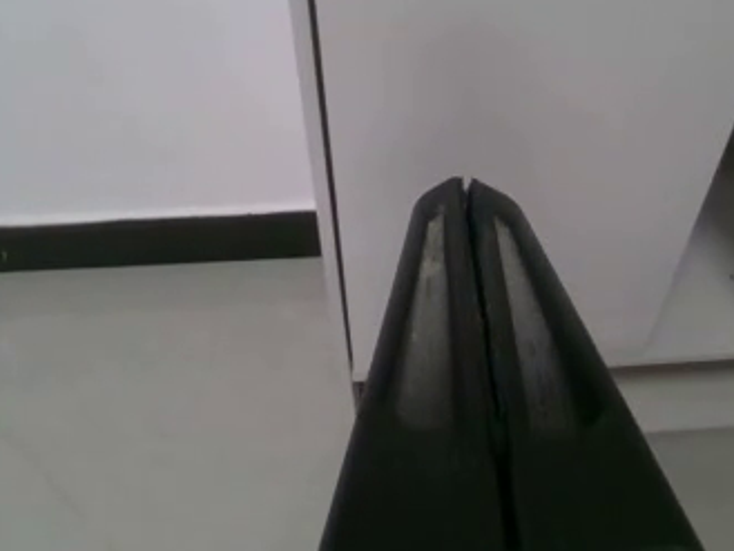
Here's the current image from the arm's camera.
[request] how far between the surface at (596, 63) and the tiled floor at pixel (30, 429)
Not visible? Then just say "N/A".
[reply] 659 millimeters
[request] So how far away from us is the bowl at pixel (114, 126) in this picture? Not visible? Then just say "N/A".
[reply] N/A
